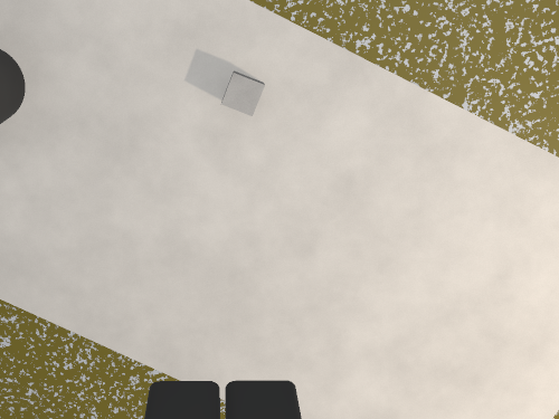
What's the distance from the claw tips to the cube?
298mm

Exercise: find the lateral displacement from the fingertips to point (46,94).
left by 132mm

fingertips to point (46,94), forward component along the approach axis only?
326mm

